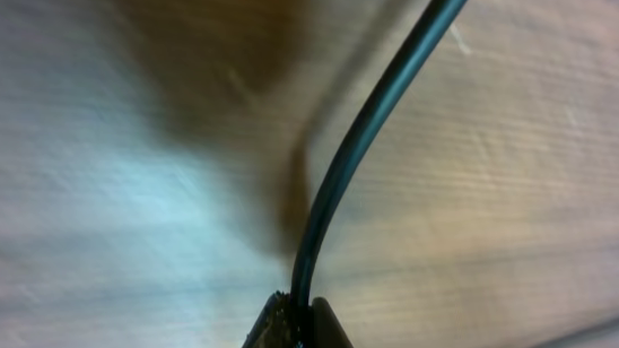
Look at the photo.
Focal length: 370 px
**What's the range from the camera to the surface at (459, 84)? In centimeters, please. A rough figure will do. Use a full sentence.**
Seen from the camera, the surface at (459, 84) lies at a depth of 8 centimeters.

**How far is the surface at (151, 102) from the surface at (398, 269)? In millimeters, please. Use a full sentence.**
The distance of the surface at (151, 102) from the surface at (398, 269) is about 91 millimeters.

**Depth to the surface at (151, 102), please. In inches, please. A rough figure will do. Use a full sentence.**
The camera sees the surface at (151, 102) at a depth of 3 inches.

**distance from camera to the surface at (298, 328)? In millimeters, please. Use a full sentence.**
Along the camera's viewing axis, the surface at (298, 328) is 79 millimeters out.

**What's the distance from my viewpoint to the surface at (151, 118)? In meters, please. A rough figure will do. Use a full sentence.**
From where the picture was taken, the surface at (151, 118) is about 0.07 meters away.

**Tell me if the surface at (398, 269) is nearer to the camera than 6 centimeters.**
Nope.

